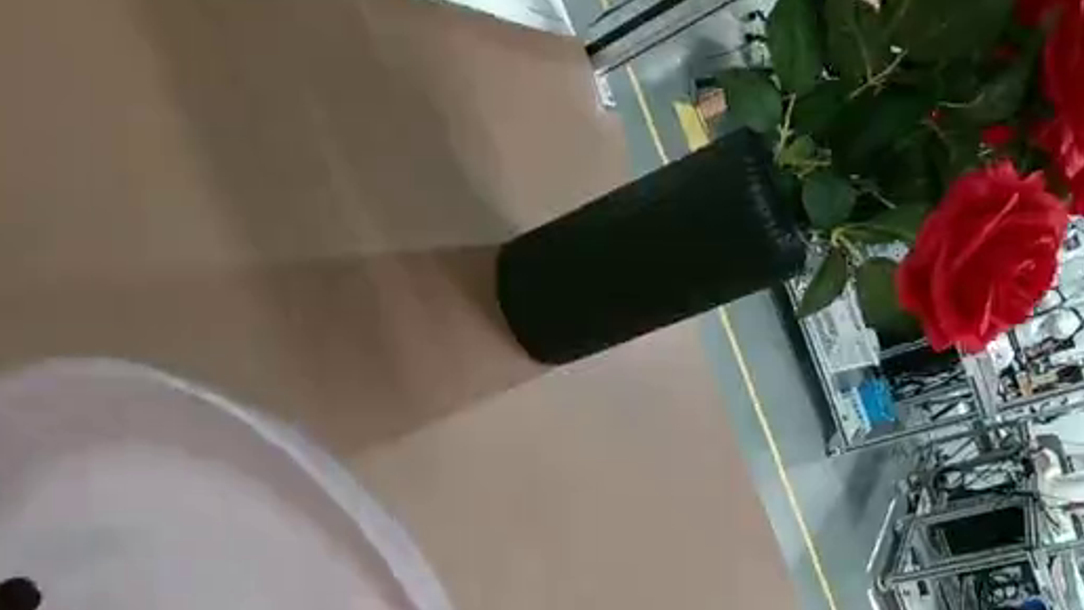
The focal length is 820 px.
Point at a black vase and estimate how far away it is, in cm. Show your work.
Position in the image: (651, 249)
Opposite edges: (510, 328), (796, 186)
Size in the image = √((796 − 510)² + (328 − 186)²) = 319 px
Physical size ≈ 20.6 cm
Depth = focal length × physical size / size in the image = 820 × 20.6 / 319 = 53.0 cm
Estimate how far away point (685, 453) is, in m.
0.716
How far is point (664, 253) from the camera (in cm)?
49.3
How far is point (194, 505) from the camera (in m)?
0.186
